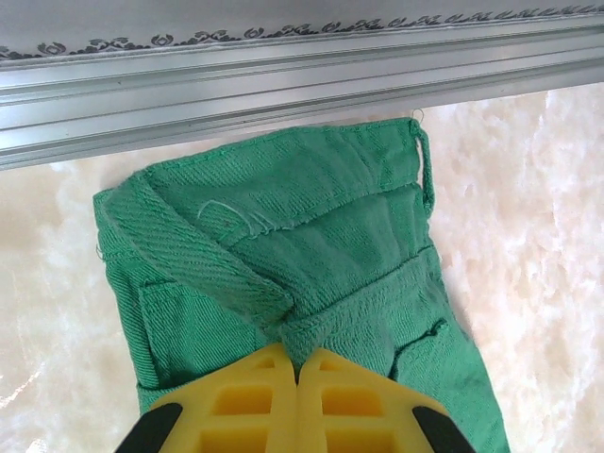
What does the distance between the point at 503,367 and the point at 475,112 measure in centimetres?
19.7

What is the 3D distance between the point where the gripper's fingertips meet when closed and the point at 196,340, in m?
0.096

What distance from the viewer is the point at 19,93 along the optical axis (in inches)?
7.07

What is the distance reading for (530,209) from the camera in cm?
29.5

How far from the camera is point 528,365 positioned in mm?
299

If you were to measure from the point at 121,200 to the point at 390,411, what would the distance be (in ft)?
0.454

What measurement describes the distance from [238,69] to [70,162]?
0.119 meters

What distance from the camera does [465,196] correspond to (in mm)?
269

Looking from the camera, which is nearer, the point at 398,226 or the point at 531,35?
the point at 398,226

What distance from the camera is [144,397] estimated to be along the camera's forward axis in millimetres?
173

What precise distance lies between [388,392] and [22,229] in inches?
7.03

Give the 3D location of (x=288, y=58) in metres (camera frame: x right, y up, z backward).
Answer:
(-0.005, 0.117, -0.252)

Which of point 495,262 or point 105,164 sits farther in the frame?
point 495,262

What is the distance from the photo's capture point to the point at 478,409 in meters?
0.264

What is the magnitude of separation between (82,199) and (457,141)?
9.45 inches

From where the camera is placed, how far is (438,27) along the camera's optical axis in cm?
30.1

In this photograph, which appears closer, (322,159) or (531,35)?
(322,159)

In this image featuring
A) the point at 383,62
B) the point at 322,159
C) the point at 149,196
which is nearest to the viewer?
the point at 149,196

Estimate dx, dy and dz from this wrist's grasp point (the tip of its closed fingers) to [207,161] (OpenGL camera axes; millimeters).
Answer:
(-43, 66, -82)

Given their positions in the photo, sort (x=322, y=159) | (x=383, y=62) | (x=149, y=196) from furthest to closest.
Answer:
(x=383, y=62) > (x=322, y=159) > (x=149, y=196)

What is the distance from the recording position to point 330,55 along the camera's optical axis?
26.3cm

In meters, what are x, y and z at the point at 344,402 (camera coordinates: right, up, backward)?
(0.010, -0.034, -0.072)

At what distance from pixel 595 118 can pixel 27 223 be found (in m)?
0.426

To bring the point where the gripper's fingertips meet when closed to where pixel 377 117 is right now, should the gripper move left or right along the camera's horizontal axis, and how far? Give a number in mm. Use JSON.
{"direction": "right", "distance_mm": 53}

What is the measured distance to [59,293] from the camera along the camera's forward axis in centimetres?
17.6

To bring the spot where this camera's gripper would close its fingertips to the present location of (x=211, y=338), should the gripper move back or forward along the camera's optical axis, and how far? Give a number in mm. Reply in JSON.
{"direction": "forward", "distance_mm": 82}

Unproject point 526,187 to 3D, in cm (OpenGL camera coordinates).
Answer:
(18.3, 3.4, -29.2)
